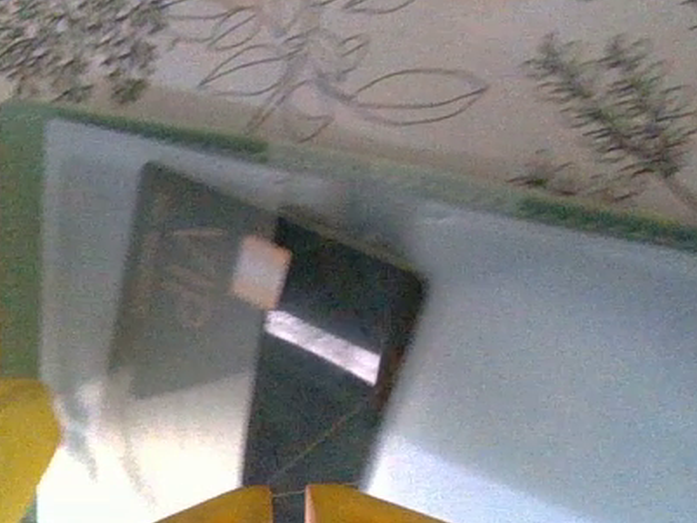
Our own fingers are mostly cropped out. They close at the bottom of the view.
How far ahead of the fingertips is the sleeves located at (590,367), measured along the gripper's pointing direction in meters? Reply in plain English. Ignoring sideways offset, the sleeves located at (590,367) are ahead of the fingertips along the tool axis by 0.008 m.
Need to align with the sleeves located at (590,367): what's my horizontal and vertical correction in meters? Reply in plain English. The sideways and vertical offset from the gripper's axis to the sleeves located at (590,367) is 0.041 m to the right and 0.019 m up.
Does the grey card marked VIP located at (181,297) lie left or right of the jaws? Reply in plain English. To line up with the grey card marked VIP located at (181,297), the gripper must shift left.
Fingertips: closer than 0.01 m to the dark credit card located at (329,351)? Write 1 for yes and 0 for no. 0
how much further forward from the fingertips to the grey card marked VIP located at (181,297)
Report lengths in meters. Reply in plain English. Along the tool axis, the grey card marked VIP located at (181,297) sits beyond the tool tip by 0.037 m.
